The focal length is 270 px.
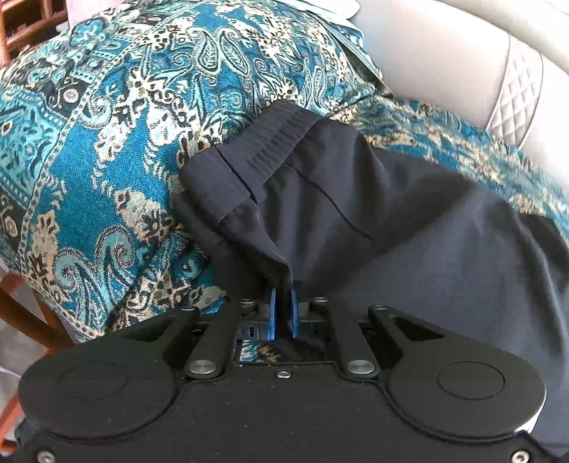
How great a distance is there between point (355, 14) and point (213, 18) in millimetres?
336

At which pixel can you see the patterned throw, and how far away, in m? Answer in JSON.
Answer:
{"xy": [104, 140], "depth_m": 0.144}

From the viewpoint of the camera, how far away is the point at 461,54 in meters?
0.325

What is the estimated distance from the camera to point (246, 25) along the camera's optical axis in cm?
24.6

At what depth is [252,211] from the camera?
0.173 m

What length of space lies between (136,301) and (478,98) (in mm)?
565

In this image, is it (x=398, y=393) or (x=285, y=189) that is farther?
(x=285, y=189)

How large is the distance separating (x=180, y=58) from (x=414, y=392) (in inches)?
10.30

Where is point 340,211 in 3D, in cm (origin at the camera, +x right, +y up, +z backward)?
(4.1, 1.4, -19.5)

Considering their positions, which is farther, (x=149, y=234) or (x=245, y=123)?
(x=245, y=123)

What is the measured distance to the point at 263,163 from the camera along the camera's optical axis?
19.9 centimetres

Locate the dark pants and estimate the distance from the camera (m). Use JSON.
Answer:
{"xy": [357, 219], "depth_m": 0.193}

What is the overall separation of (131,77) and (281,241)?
0.172m

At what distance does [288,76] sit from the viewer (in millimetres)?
274

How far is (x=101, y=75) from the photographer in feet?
0.469

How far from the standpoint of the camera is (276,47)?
0.265m

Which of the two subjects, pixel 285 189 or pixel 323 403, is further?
pixel 285 189

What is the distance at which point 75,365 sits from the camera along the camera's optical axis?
0.049 meters

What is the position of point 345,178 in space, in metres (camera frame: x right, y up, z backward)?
(0.048, 0.041, -0.205)
